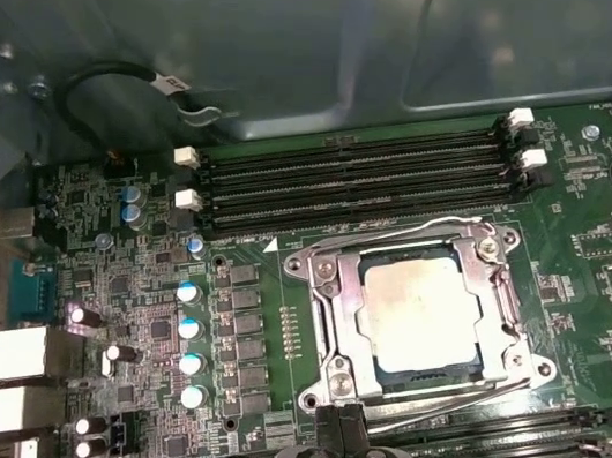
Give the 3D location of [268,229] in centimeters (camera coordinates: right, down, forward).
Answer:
(-1.6, 0.0, 20.1)

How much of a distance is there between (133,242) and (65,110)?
0.061 metres

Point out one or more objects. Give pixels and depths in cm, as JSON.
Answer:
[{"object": "cpu", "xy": [423, 312], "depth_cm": 18.2}]

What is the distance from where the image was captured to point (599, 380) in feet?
0.587

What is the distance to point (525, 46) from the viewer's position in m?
0.183

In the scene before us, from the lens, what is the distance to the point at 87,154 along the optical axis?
0.689ft

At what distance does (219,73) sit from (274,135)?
0.047 meters

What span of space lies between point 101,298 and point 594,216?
0.723ft

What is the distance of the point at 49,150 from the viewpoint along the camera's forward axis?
0.204m

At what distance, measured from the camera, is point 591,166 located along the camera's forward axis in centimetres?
21.2

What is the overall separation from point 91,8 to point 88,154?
0.266 feet

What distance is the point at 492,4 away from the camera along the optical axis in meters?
0.160

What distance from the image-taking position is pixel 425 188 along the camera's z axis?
0.206m

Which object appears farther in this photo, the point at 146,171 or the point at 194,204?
the point at 146,171

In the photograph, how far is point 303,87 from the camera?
0.194 metres

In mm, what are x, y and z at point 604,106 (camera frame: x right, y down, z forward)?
(146, -60, 223)

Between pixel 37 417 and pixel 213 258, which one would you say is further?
pixel 213 258

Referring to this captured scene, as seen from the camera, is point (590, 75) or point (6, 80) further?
point (590, 75)
